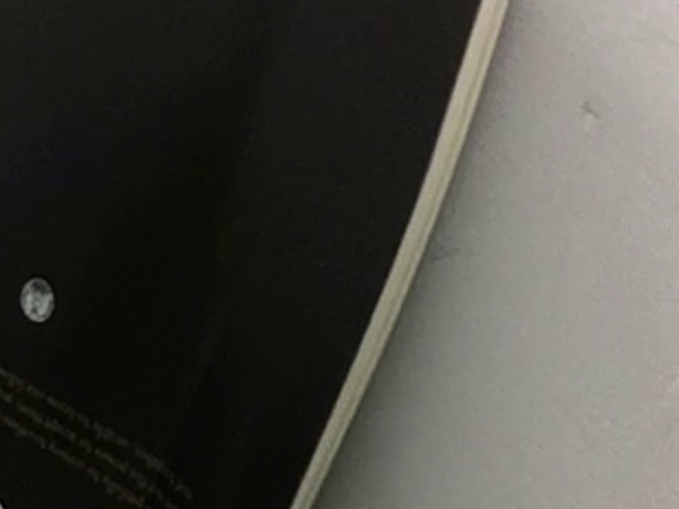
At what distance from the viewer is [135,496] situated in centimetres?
10.6

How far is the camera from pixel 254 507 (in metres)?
0.098

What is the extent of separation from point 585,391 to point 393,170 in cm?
3.6

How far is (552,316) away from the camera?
0.091m

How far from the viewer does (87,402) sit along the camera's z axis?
11.0 centimetres

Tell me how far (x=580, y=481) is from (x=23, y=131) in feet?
0.325

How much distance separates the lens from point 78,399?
0.111 meters

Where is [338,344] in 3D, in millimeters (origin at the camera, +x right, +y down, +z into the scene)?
(0, 11, 94)

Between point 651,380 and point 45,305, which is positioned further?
point 45,305

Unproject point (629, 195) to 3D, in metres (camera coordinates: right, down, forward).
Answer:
(0.035, -0.007, 0.088)

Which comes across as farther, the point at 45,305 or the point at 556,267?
the point at 45,305

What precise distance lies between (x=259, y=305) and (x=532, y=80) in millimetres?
45

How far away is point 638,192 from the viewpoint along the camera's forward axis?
0.088m

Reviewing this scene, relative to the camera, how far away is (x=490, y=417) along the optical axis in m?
0.093

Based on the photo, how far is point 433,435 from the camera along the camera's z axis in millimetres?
96

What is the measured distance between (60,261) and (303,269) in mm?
42

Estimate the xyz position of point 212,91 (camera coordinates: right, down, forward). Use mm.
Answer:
(-17, -22, 102)

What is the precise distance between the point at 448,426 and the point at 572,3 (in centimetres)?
5.6

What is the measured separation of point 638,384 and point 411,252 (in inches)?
1.27

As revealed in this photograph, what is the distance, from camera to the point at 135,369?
106 millimetres

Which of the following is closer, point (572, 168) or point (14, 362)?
point (572, 168)
